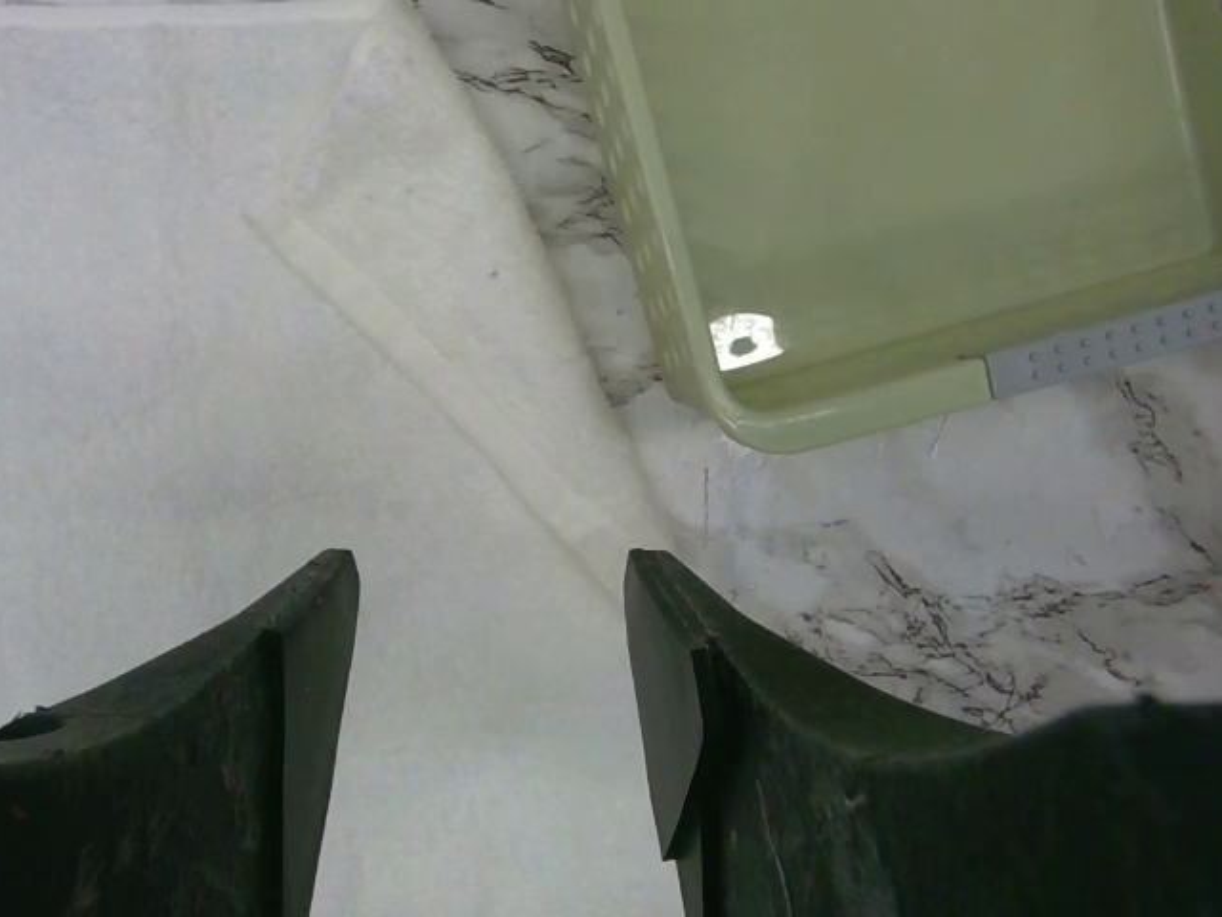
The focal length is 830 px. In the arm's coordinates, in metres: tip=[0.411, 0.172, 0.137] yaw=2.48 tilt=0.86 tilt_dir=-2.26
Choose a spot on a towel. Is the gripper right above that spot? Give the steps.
Towel: at (146, 335)
Going straight down, the gripper lands at: (494, 514)
Error right in the image ≈ -0.110 m
Error up in the image ≈ 0.057 m
Image right, in the arm's axes = (cos(yaw), sin(yaw)) = (cos(2.48), sin(2.48)) = (-0.789, 0.614)
Image up, in the arm's axes = (-sin(yaw), cos(yaw)) = (-0.614, -0.789)
Move = error right × image right + error up × image up = -0.110 × (-0.789, 0.614) + 0.057 × (-0.614, -0.789) = (0.052, -0.113) m
Goal = tip + move = (0.411, 0.172) + (0.052, -0.113) = (0.463, 0.059) m
Length of the move = √(0.052² + (-0.113)²) = 0.124 m
Lined up (within 0.02 m)? 0.124 ≥ 0.02, so no
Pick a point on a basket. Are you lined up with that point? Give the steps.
Basket: at (972, 199)
Going straight down, the gripper lands at: (494, 514)
Error right in the image ≈ 0.156 m
Error up in the image ≈ 0.102 m
Image right, in the arm's axes = (cos(yaw), sin(yaw)) = (cos(2.48), sin(2.48)) = (-0.789, 0.614)
Image up, in the arm's axes = (-sin(yaw), cos(yaw)) = (-0.614, -0.789)
Move = error right × image right + error up × image up = 0.156 × (-0.789, 0.614) + 0.102 × (-0.614, -0.789) = (-0.186, 0.015) m
Goal = tip + move = (0.411, 0.172) + (-0.186, 0.015) = (0.225, 0.187) m
Length of the move = √((-0.186)² + 0.015²) = 0.187 m
Lined up (within 0.02 m)? 0.187 ≥ 0.02, so no
